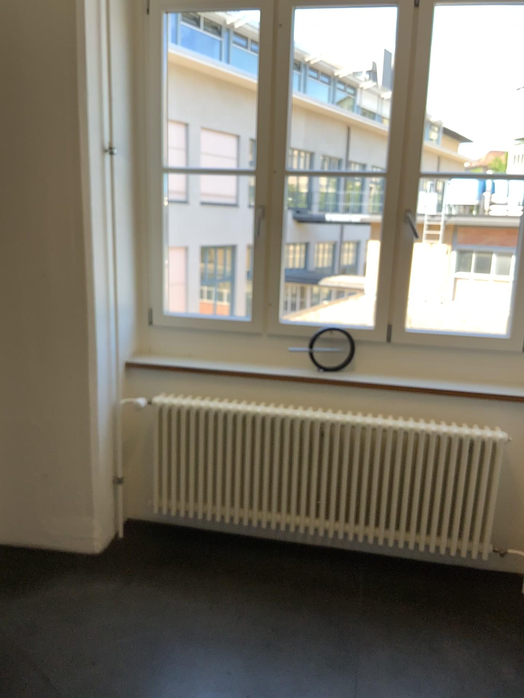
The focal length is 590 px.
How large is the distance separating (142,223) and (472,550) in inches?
88.1

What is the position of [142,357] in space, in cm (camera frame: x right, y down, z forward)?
(-63, 8, 314)

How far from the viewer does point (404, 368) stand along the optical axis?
9.51 ft

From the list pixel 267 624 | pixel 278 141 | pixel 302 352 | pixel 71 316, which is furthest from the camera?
pixel 302 352

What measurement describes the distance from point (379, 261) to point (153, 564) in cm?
179

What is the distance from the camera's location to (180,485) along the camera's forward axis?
2945 mm

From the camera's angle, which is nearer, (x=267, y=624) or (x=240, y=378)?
(x=267, y=624)

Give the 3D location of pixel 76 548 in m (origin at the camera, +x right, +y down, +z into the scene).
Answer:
(-0.89, 0.99, 2.83)

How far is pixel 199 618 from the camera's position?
2389mm

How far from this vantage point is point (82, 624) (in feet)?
7.68

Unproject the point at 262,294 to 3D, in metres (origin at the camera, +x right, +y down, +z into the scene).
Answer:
(0.01, -0.24, 2.98)

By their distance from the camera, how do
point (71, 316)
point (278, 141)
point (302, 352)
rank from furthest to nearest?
point (302, 352) → point (278, 141) → point (71, 316)

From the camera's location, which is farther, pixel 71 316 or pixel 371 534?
pixel 371 534

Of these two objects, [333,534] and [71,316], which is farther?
[333,534]

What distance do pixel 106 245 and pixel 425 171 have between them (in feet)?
4.90

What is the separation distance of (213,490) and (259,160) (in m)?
1.62

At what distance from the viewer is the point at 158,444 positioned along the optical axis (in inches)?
116

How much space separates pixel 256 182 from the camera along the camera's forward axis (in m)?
2.89

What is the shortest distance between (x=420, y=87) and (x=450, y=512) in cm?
192

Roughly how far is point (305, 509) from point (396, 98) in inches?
77.1

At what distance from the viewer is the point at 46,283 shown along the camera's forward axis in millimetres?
2594

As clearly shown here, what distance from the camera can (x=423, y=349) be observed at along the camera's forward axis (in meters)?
2.88

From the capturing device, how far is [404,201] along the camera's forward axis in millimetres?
2756
